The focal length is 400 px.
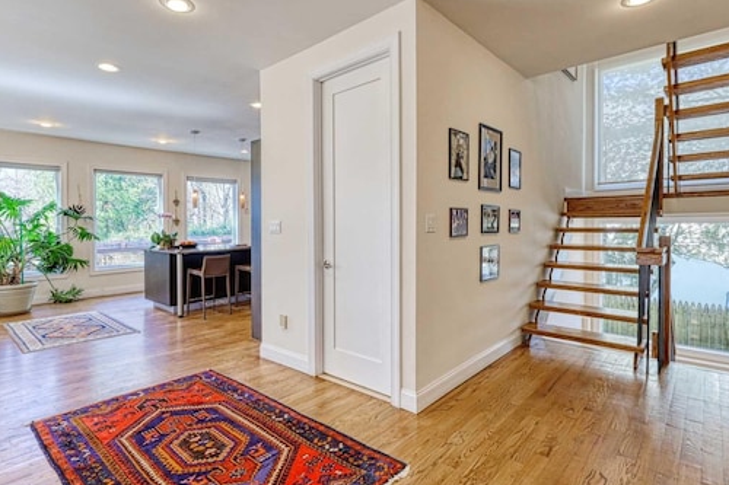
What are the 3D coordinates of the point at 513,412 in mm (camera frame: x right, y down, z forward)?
(941, 1078, 2625)

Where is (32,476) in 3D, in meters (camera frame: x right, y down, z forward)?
(-1.58, 1.12, 1.88)

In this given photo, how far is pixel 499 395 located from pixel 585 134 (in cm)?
442

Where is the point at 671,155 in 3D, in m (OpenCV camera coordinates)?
(3.14, -0.91, 4.23)

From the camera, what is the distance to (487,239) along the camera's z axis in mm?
3371

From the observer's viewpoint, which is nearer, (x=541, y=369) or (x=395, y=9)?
(x=395, y=9)

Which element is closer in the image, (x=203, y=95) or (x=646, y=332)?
(x=646, y=332)

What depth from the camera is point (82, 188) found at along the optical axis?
626 centimetres

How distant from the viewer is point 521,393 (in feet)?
9.54

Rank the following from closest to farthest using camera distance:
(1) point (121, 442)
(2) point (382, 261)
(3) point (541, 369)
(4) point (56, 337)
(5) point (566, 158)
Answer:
(1) point (121, 442), (2) point (382, 261), (3) point (541, 369), (4) point (56, 337), (5) point (566, 158)

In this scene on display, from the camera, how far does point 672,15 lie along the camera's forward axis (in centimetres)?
272

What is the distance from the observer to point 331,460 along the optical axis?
2051 millimetres

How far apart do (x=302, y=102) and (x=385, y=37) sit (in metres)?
0.90

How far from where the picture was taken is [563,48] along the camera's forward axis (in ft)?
10.7

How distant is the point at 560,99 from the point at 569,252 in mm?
1961

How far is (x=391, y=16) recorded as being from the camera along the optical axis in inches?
101

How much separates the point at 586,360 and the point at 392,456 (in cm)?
234

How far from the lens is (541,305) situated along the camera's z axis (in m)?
4.14

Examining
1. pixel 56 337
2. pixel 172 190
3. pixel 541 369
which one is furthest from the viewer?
pixel 172 190

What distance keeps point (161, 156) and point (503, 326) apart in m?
6.52

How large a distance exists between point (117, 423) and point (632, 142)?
6572 millimetres

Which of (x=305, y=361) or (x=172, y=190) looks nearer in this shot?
(x=305, y=361)

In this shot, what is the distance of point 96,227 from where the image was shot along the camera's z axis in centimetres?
648
